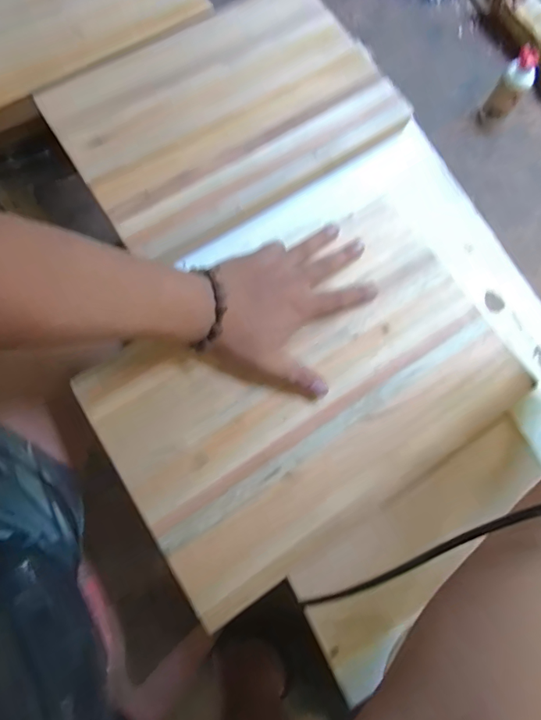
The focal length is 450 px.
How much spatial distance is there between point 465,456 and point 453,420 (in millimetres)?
57

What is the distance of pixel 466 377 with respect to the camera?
1.460 feet

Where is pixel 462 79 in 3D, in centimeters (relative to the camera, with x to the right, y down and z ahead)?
(53.9, -78.6, 120.7)

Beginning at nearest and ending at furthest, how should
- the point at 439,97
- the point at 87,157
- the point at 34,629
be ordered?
the point at 34,629, the point at 87,157, the point at 439,97

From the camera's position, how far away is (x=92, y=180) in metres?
0.490

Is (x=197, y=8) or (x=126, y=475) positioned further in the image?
(x=197, y=8)

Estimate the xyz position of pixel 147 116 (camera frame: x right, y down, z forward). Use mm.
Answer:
(-144, -285, 508)

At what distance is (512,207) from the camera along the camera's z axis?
43.99 inches

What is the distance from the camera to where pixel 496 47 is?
1221 mm

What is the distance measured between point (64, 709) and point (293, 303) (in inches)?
14.82

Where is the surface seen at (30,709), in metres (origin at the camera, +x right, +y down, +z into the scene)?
(-0.156, 0.226, 0.310)

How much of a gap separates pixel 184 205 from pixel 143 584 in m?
0.729

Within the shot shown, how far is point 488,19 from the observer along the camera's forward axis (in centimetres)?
124.6

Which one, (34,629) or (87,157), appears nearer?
(34,629)

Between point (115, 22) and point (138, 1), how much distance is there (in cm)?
4.7

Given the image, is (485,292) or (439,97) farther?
(439,97)

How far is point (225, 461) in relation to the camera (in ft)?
1.370

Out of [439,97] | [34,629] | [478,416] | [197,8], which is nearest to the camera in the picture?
[34,629]

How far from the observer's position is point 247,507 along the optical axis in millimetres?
413

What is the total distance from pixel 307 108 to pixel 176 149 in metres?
0.167

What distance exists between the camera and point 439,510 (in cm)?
45.6

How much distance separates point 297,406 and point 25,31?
0.590 m

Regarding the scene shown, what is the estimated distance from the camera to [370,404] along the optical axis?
0.434 metres
